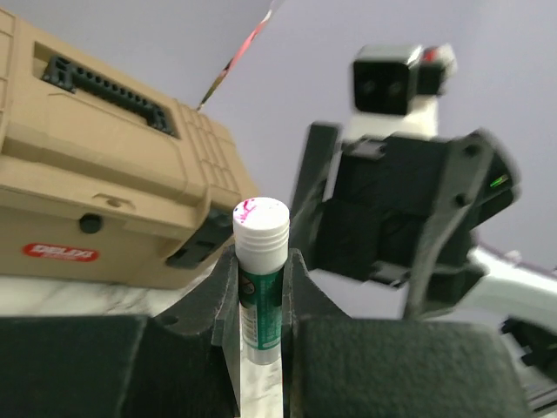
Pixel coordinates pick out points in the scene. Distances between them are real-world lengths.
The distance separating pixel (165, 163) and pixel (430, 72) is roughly 11.3 inches.
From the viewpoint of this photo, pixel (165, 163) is 15.3 inches away.
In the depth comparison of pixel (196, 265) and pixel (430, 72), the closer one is pixel (430, 72).
